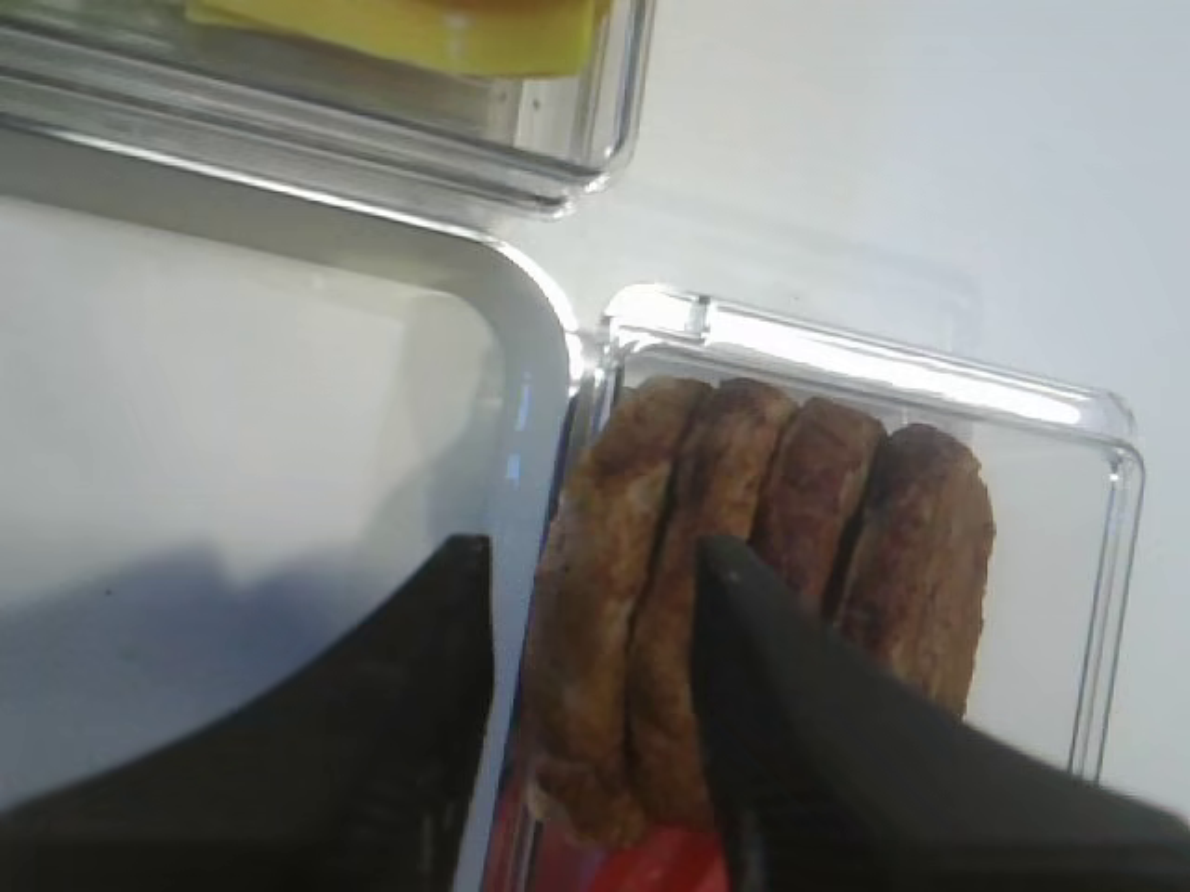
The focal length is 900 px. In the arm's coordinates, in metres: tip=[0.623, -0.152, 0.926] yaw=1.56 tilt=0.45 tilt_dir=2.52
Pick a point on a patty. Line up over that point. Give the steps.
Patty: at (592, 571)
Where the gripper would land: (545, 565)
Offset right in the picture: about 0.008 m
Offset up in the picture: about -0.001 m
Picture right, in the arm's axes = (cos(yaw), sin(yaw)) = (cos(1.56), sin(1.56)) = (0.011, 1.000)
Picture up, in the arm's axes = (-sin(yaw), cos(yaw)) = (-1.000, 0.011)
Move = offset right * picture right + offset up * picture up = 0.008 * (0.011, 1.000) + (-0.001) * (-1.000, 0.011) = (0.001, 0.008) m
Target = tip + move = (0.623, -0.152) + (0.001, 0.008) = (0.624, -0.144) m
Distance to move = sqrt(0.001^2 + 0.008^2) = 0.008 m
Lined up before the move (within 0.02 m)? 0.008 < 0.02, so yes
